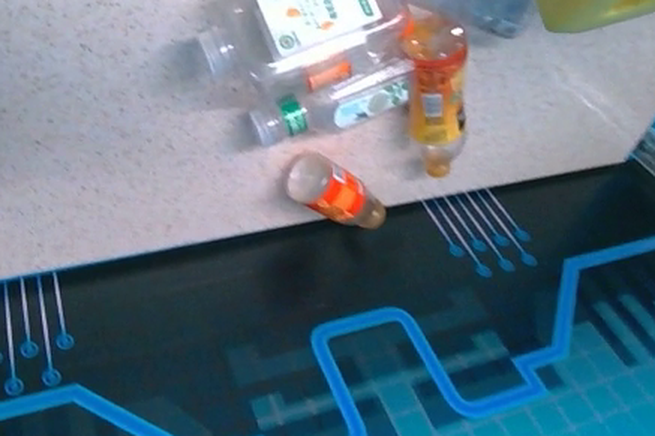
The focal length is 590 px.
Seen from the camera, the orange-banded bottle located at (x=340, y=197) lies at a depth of 65.2 cm.
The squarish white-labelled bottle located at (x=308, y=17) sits 45.8 cm from the camera.
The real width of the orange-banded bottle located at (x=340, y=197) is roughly 5.7 cm.
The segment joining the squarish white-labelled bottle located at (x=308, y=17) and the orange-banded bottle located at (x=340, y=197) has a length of 24.1 cm.
